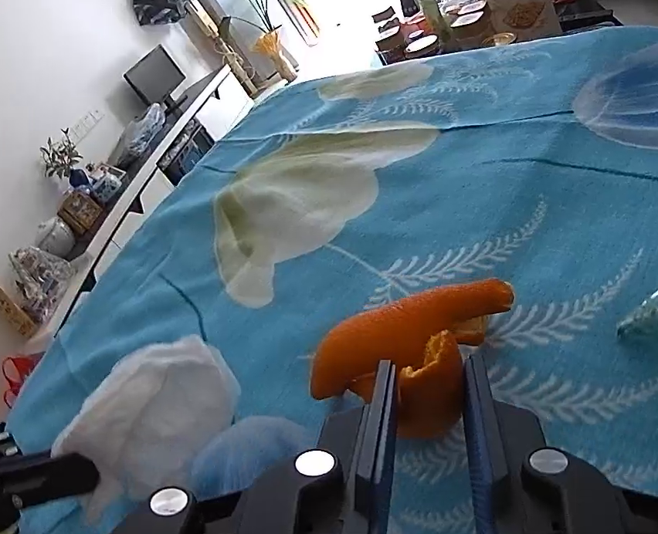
Between the spot at (x=442, y=130) and the spot at (x=96, y=237), the more distant from the lens is the spot at (x=96, y=237).
From the camera's viewpoint, the closer of the spot at (x=486, y=160) and the spot at (x=259, y=262) is the spot at (x=486, y=160).
Relative to the camera, the spot at (x=224, y=498) sits at a depth of 7.9 centimeters.
The distance between the lens and the spot at (x=632, y=226) is 14.2 centimeters.
